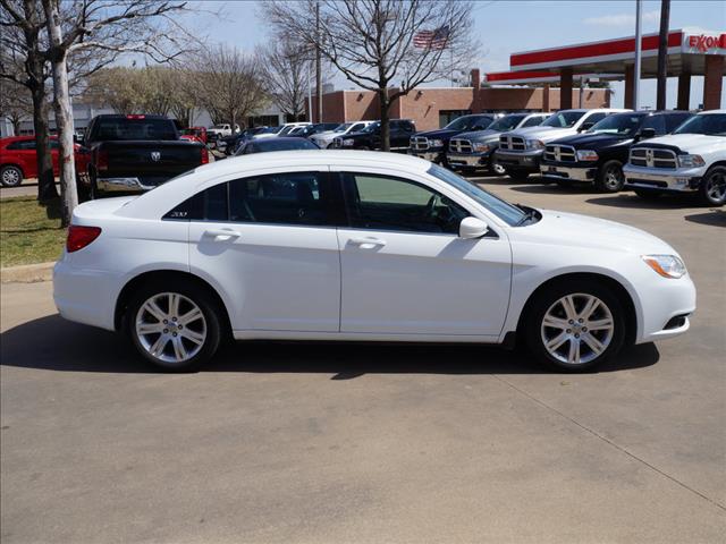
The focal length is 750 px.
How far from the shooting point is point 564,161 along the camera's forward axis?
56.9 feet

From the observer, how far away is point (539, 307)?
5.36m

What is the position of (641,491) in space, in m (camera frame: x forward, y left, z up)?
(3.72, -1.38, -1.09)

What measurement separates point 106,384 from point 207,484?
6.09 ft

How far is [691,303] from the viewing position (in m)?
5.52

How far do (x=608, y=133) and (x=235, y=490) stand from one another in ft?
52.0

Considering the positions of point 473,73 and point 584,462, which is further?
point 473,73

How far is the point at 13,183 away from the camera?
971 inches

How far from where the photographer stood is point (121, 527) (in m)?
3.51

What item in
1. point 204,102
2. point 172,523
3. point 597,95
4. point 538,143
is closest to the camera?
point 172,523

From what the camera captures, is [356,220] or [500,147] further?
[500,147]

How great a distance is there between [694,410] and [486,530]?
6.77 feet

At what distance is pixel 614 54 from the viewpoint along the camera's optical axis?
37250mm

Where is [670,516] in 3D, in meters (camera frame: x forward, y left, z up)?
(3.50, -1.43, -1.14)

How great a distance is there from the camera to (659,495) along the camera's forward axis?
368cm

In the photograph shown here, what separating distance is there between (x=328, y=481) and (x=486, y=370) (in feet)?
6.62

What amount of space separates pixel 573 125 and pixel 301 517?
18732mm

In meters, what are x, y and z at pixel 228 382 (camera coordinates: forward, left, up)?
(5.38, 0.96, -0.79)

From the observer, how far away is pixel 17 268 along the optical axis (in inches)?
349

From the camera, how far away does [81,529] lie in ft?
11.5

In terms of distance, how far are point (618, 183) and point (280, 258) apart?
13.5 meters

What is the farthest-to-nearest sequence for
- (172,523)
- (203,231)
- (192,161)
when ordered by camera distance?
(192,161) → (203,231) → (172,523)

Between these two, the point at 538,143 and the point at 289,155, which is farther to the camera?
the point at 538,143
